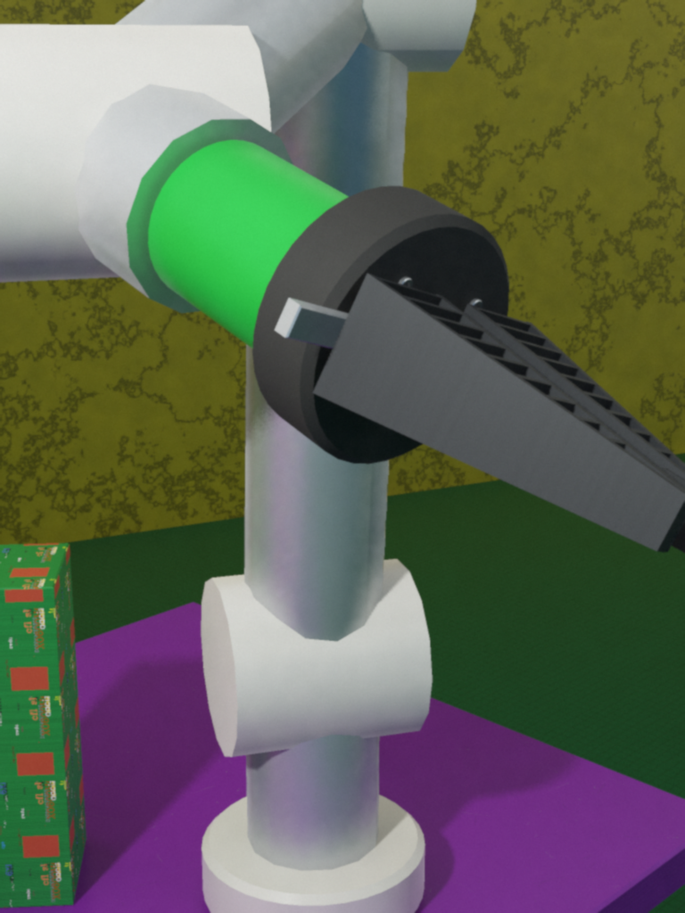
Judging by eye, the point at x=395, y=776 is 922 millimeters from the camera.
Of the two, the point at x=13, y=752 and the point at x=199, y=812, the farther is the point at x=199, y=812.
The point at x=177, y=185 is at a depth of 468 millimeters.
